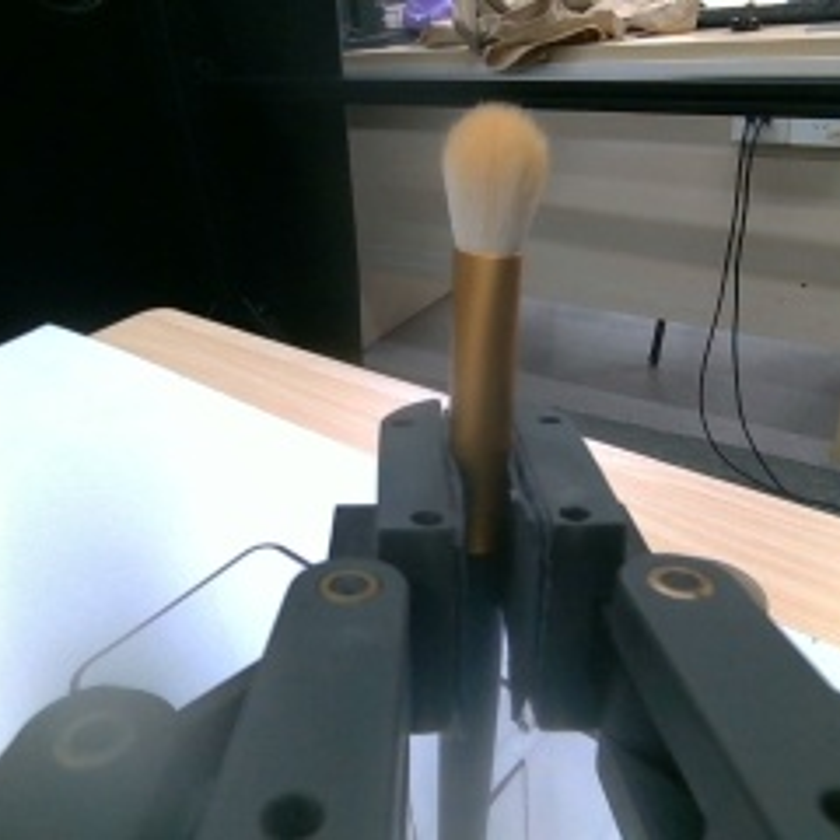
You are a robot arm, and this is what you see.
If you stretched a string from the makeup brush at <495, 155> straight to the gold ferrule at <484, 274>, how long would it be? about 1.2 centimeters
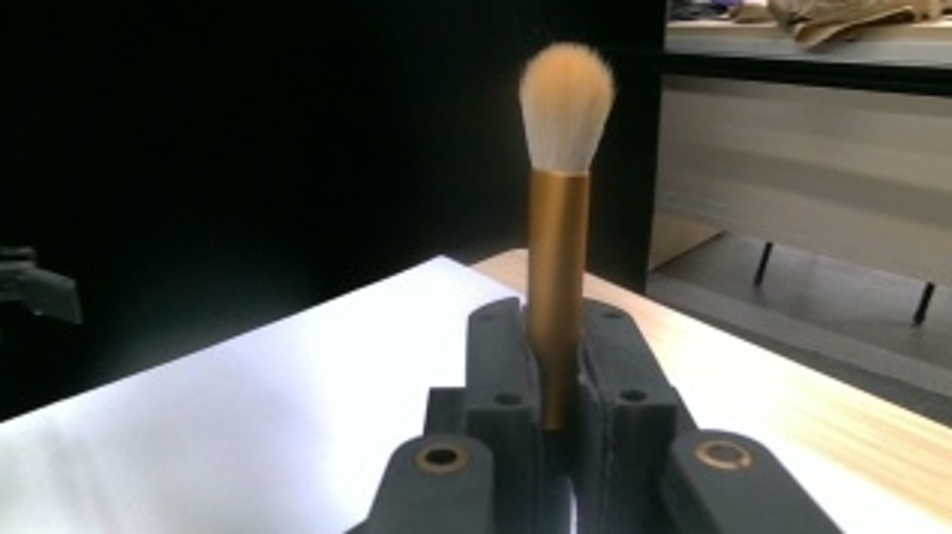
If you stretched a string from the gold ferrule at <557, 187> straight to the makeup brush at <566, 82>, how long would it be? about 1.2 centimeters
